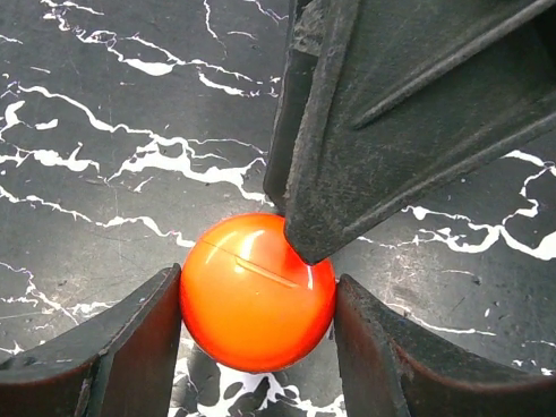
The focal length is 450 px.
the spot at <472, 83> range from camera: 4.0 in
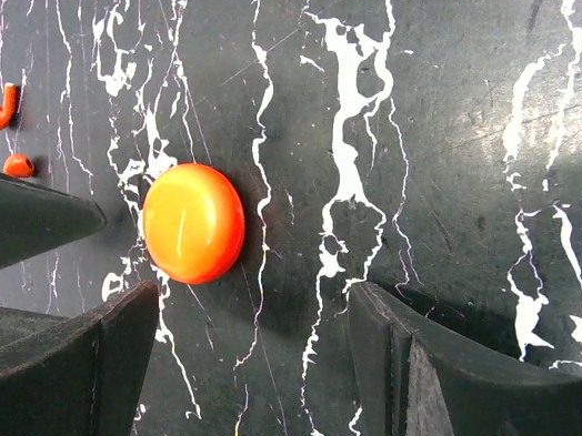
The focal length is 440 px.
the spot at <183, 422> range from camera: 8.2 in
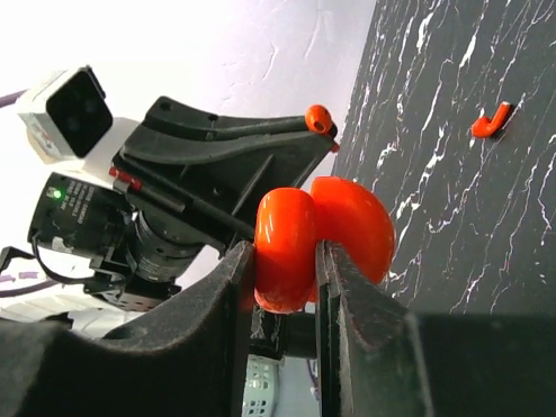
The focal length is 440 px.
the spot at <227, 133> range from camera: 10.6 in
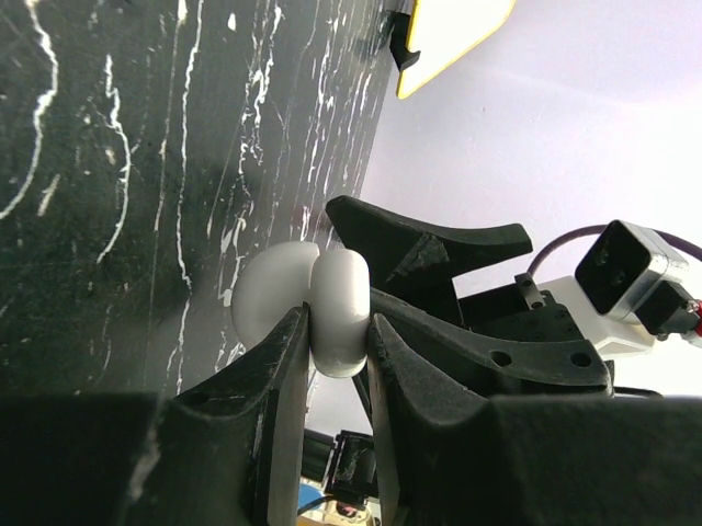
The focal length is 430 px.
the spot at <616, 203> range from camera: 26.3 in
